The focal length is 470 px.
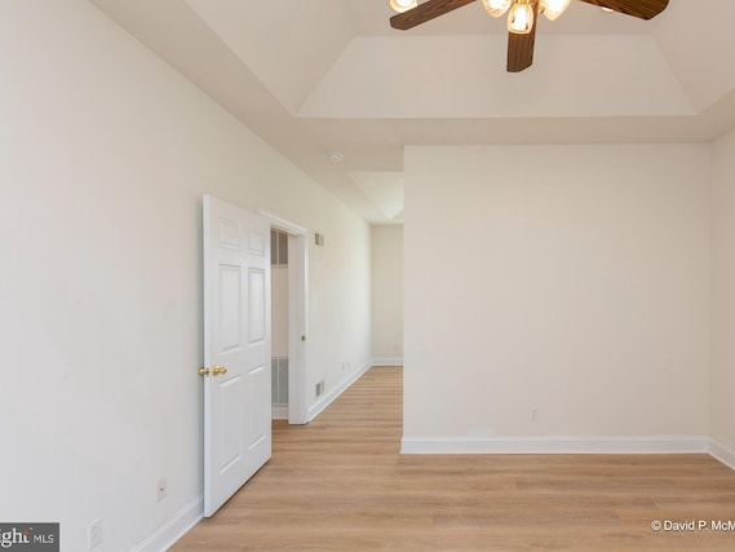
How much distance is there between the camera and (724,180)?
147 inches

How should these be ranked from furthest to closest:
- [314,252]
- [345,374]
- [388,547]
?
[345,374] > [314,252] > [388,547]

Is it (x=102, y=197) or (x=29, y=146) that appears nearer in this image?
(x=29, y=146)

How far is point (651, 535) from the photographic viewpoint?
2629mm

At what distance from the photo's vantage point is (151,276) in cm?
251

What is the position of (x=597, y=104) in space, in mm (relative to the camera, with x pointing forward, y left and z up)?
(3301, -1634, 1220)

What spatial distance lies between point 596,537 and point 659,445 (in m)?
1.75

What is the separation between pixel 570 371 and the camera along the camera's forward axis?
4000 millimetres

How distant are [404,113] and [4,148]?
7.89ft

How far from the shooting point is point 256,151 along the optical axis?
384cm

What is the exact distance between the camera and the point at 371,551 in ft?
8.40

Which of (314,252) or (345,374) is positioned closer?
(314,252)

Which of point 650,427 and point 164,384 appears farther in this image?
point 650,427

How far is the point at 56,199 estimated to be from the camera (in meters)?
1.91

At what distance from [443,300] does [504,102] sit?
166cm

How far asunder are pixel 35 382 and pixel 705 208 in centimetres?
474

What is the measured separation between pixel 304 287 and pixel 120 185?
9.44 feet

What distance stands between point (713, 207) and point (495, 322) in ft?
6.77

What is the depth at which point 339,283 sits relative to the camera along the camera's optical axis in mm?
6654

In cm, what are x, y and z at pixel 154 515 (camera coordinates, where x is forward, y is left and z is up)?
(252, 112, -126)

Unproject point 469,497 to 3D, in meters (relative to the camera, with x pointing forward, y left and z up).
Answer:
(3.18, -0.69, -1.50)

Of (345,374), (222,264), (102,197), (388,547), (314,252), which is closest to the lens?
(102,197)

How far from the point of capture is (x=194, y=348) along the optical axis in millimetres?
2927
